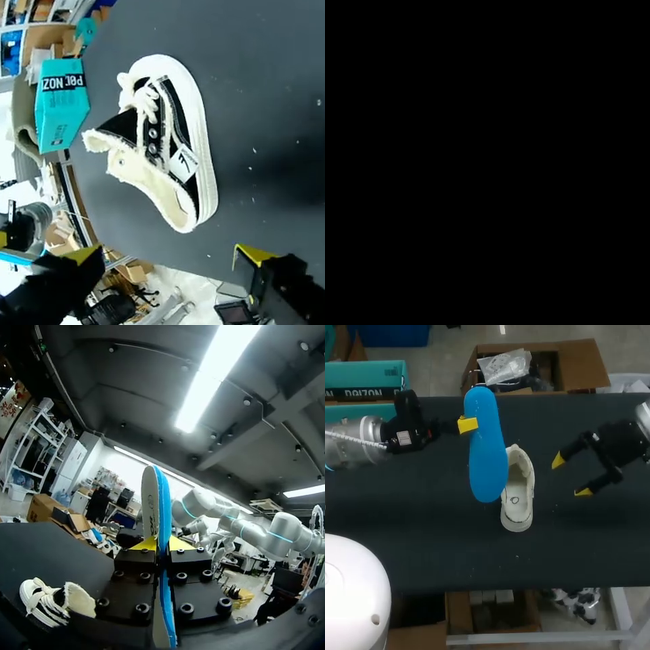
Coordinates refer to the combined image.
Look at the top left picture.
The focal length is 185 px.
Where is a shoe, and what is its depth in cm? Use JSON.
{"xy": [160, 167], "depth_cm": 19.5}
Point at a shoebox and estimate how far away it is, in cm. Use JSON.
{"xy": [60, 102], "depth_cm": 43.5}
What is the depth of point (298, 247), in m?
0.173
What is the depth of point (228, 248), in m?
0.258
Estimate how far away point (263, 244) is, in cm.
21.1
